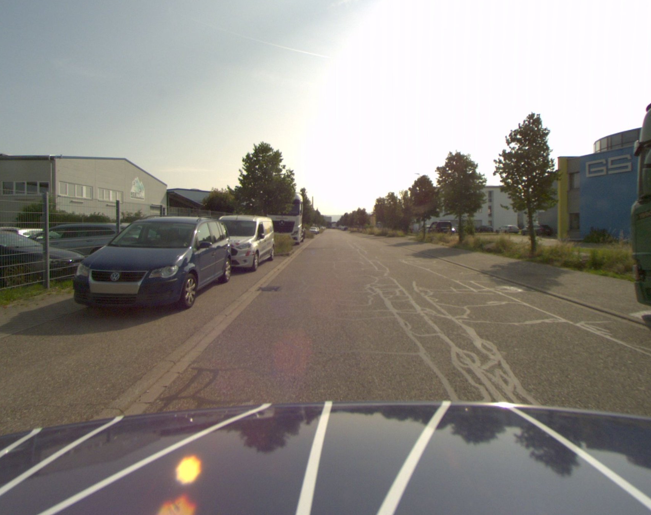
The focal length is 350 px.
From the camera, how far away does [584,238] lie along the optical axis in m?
27.3

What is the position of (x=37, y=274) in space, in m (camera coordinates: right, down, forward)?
(-6.25, 0.34, 7.72)

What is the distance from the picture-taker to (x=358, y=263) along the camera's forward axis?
1450 cm

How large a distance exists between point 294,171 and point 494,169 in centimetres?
933

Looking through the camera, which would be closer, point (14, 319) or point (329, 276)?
point (14, 319)

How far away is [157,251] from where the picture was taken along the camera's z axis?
769 centimetres

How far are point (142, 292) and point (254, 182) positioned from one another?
12713 millimetres

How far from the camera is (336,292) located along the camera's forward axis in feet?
28.5

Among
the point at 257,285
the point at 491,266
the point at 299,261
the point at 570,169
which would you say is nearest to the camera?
the point at 257,285

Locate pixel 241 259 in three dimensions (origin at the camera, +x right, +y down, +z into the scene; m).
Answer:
(-2.44, 0.04, 10.31)

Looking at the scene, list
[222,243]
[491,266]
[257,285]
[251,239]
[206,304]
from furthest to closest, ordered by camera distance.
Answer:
1. [491,266]
2. [251,239]
3. [257,285]
4. [222,243]
5. [206,304]

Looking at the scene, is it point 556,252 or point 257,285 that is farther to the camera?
point 556,252

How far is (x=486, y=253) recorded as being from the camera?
17.1 m

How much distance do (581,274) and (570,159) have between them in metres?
23.3

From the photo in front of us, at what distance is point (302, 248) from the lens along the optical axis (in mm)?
22976

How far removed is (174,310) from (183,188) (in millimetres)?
66565

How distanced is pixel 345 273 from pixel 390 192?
34.6 metres

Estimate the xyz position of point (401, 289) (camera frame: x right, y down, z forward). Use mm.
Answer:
(1935, 787, 8879)

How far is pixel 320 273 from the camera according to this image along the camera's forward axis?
11.6 metres

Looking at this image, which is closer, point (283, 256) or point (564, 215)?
point (283, 256)

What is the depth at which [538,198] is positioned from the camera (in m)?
13.8

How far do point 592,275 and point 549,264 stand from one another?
6.70 ft

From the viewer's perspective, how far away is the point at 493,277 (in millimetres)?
10914
